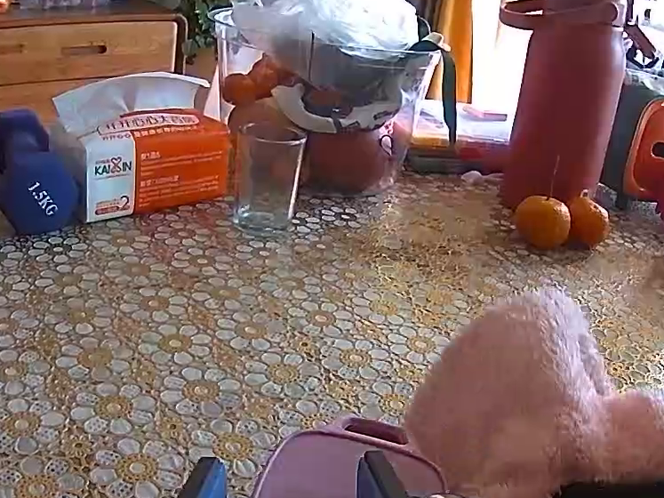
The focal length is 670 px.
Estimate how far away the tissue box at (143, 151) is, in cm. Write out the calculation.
True span ≈ 11.2 cm
Endpoints: (128, 76), (155, 210)
Span in pixels = √((155 − 128)² + (210 − 76)²) = 137 px
Distance = focal length × true span / span in pixels = 670 × 11.2 / 137 = 54.8 cm
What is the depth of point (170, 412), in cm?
34.2
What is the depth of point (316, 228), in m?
0.554
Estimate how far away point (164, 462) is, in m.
0.312
